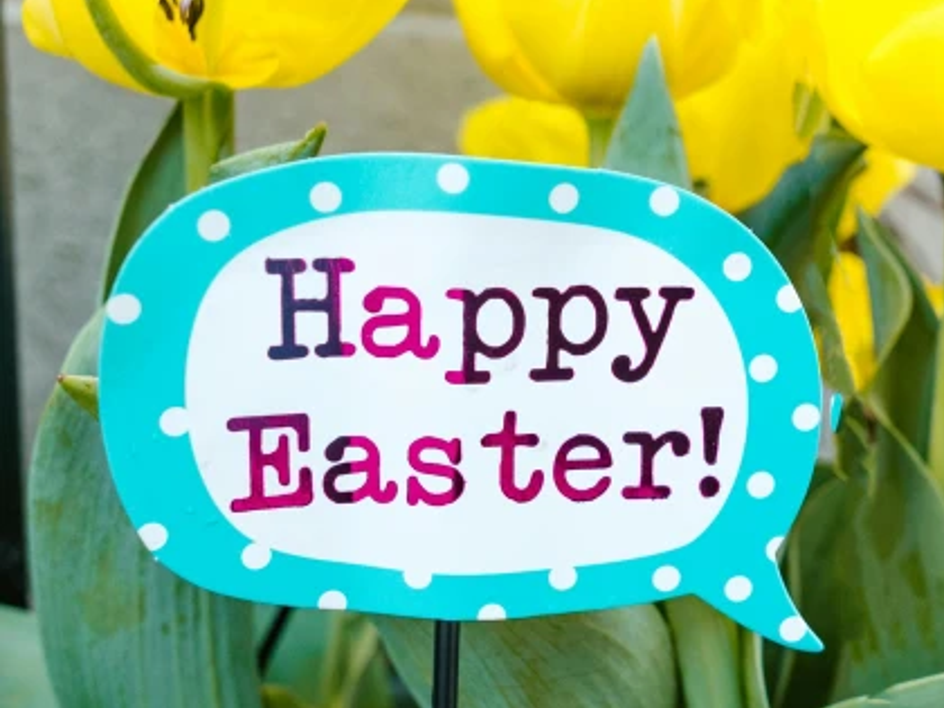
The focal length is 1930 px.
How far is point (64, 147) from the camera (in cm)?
63.7
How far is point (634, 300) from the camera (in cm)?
36.3
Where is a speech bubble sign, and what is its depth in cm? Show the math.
Position in the image: (464, 396)
Opposite edges: (106, 362), (814, 423)
Size in the image = √((814 - 106)² + (423 - 362)²) = 711 px
Actual size ≈ 13.4 cm
Depth = focal length · actual size / size in the image = 1930 · 13.4 / 711 = 36.4 cm
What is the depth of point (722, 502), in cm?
37.6
